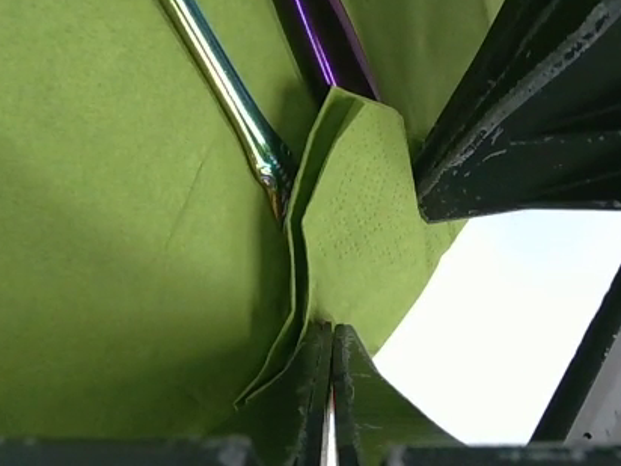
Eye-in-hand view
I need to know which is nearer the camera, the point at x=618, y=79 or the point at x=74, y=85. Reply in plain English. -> The closer one is the point at x=74, y=85.
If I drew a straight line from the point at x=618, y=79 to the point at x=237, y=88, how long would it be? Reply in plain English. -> The distance is about 7.8 centimetres.
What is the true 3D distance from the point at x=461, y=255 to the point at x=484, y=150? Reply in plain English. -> 6.5 centimetres or so.
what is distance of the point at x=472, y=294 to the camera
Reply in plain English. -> Close to 20.7 centimetres.
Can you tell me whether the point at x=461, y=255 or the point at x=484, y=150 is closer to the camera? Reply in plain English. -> Pretty sure it's the point at x=484, y=150.
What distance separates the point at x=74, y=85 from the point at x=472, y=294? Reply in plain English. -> My estimate is 15.2 centimetres.
